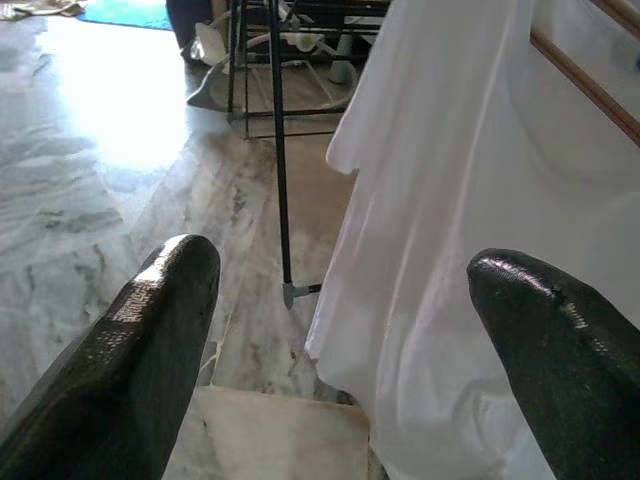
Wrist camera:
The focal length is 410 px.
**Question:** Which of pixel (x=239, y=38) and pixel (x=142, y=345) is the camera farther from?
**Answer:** pixel (x=239, y=38)

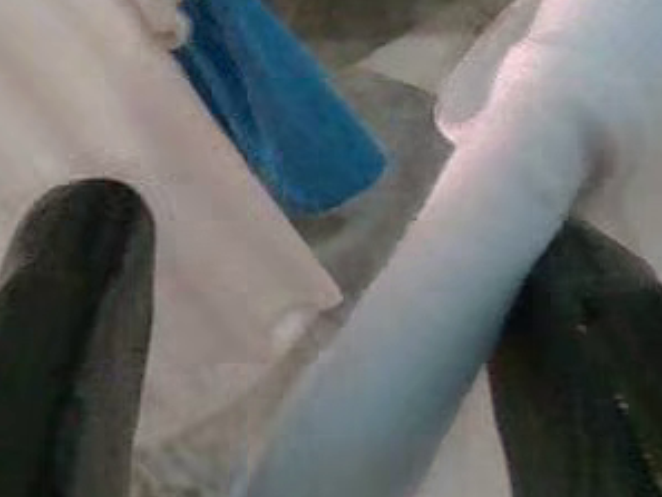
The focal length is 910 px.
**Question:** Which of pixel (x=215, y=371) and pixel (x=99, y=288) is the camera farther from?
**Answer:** pixel (x=215, y=371)

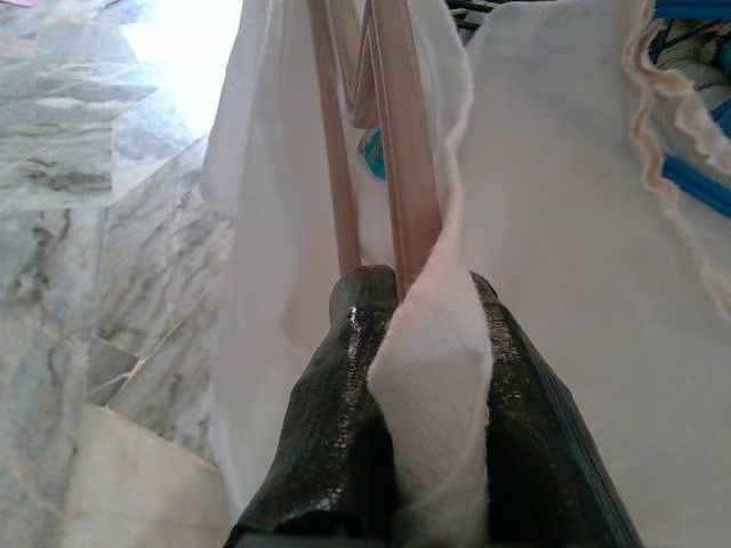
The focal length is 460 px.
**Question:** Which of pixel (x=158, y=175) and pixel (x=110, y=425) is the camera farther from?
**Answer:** pixel (x=158, y=175)

